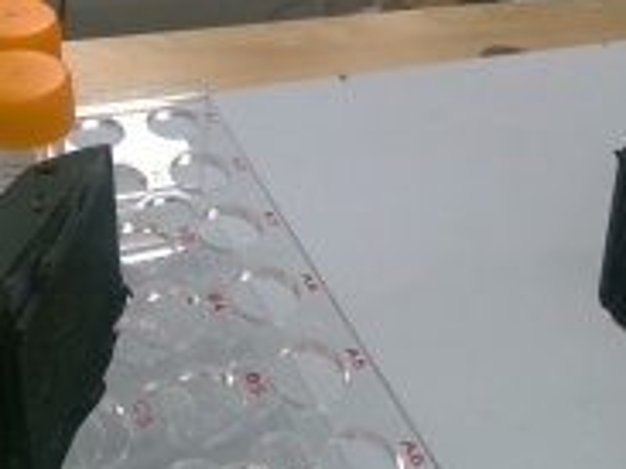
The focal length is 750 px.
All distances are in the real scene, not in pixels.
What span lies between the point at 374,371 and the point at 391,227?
0.494 feet

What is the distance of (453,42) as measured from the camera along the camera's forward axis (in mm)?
498

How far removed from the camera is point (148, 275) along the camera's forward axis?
0.587ft

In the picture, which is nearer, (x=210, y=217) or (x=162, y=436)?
(x=162, y=436)

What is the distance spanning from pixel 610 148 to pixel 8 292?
1.220 feet

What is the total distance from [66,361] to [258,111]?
0.29 m

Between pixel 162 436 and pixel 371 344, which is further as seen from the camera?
pixel 371 344

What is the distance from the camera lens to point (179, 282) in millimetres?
179

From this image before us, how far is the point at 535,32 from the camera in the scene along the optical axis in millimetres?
530

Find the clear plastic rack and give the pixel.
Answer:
[248, 340]

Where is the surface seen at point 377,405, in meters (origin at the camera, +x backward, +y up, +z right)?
(-0.161, -0.036, 0.014)

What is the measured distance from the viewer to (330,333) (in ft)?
0.57

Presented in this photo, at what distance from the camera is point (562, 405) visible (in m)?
0.26

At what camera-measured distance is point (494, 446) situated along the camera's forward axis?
0.24 m

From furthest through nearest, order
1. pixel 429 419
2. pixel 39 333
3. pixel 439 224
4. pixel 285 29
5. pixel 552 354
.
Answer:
1. pixel 285 29
2. pixel 439 224
3. pixel 552 354
4. pixel 429 419
5. pixel 39 333

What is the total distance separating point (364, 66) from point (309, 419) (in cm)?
33.2

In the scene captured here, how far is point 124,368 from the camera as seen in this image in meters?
0.16

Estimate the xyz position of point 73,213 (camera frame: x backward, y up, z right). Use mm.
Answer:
(-82, 2, -27)
